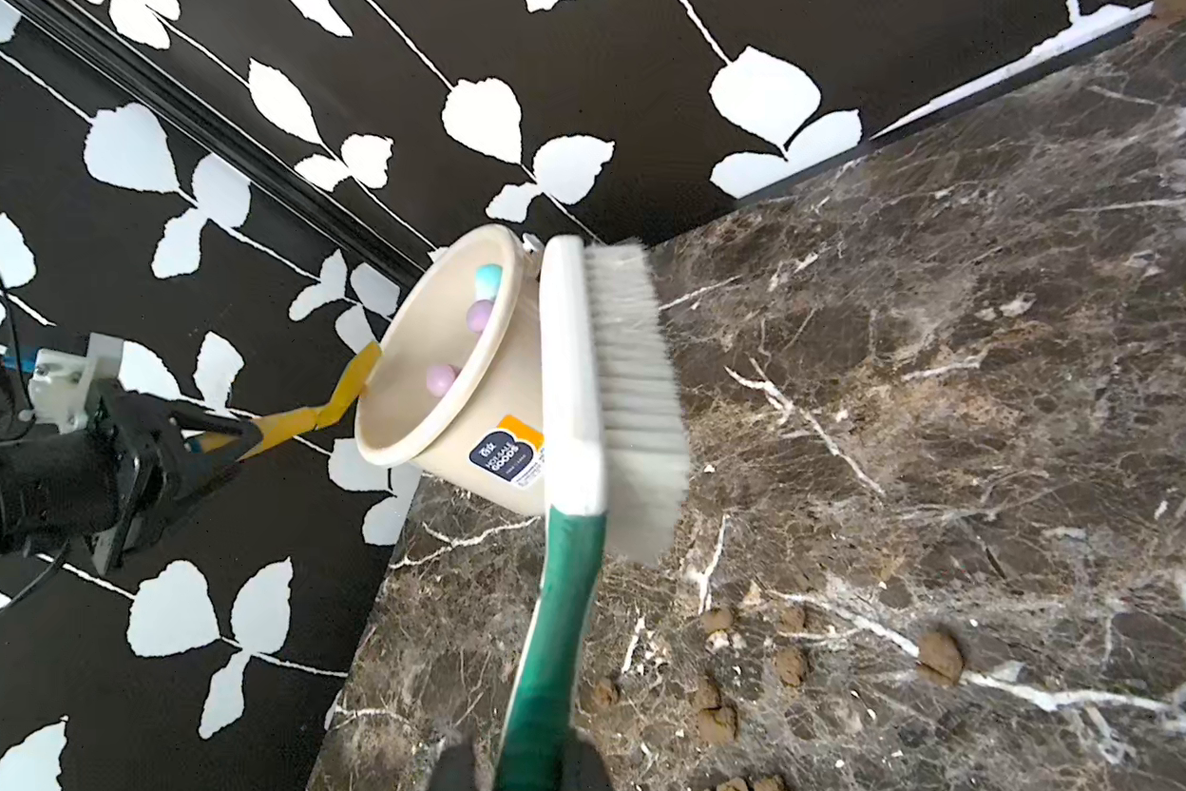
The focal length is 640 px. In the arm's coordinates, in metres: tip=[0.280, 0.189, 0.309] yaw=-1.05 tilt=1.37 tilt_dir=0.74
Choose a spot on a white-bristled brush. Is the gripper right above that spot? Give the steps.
White-bristled brush: at (616, 389)
Going straight down, the gripper lands at: (516, 767)
Offset right in the image ≈ 0.022 m
Offset up in the image ≈ 0.068 m
Image right, in the arm's axes = (cos(yaw), sin(yaw)) = (cos(-1.05), sin(-1.05)) = (0.498, -0.867)
Image up, in the arm's axes = (-sin(yaw), cos(yaw)) = (0.867, 0.498)
Move = offset right × image right + offset up × image up = 0.022 × (0.498, -0.867) + 0.068 × (0.867, 0.498) = (0.070, 0.015) m
New position = tip + move = (0.280, 0.189) + (0.070, 0.015) = (0.350, 0.204) m
Distance to move = √(0.070² + 0.015²) = 0.072 m
Lined up (within 0.02 m)? 0.072 ≥ 0.02, so no
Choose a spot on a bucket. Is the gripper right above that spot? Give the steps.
Bucket: at (457, 410)
Going straight down, the gripper lands at: (516, 767)
Offset right in the image ≈ -0.186 m
Offset up in the image ≈ 0.293 m
Image right, in the arm's axes = (cos(yaw), sin(yaw)) = (cos(-1.05), sin(-1.05)) = (0.498, -0.867)
Image up, in the arm's axes = (-sin(yaw), cos(yaw)) = (0.867, 0.498)
Move = offset right × image right + offset up × image up = -0.186 × (0.498, -0.867) + 0.293 × (0.867, 0.498) = (0.161, 0.307) m
New position = tip + move = (0.280, 0.189) + (0.161, 0.307) = (0.441, 0.496) m
Distance to move = √(0.161² + 0.307²) = 0.347 m
Lined up (within 0.02 m)? 0.347 ≥ 0.02, so no
